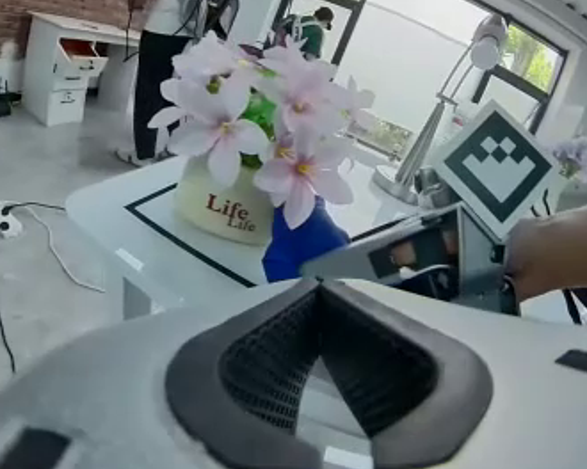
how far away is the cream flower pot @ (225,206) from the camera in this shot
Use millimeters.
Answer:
254 mm
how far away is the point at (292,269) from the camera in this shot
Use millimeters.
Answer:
207 mm
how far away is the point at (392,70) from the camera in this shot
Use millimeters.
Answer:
2480 mm
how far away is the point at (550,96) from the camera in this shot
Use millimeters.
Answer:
2099 mm
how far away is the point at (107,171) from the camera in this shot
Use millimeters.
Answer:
1496 mm
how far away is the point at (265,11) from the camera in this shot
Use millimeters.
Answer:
2283 mm
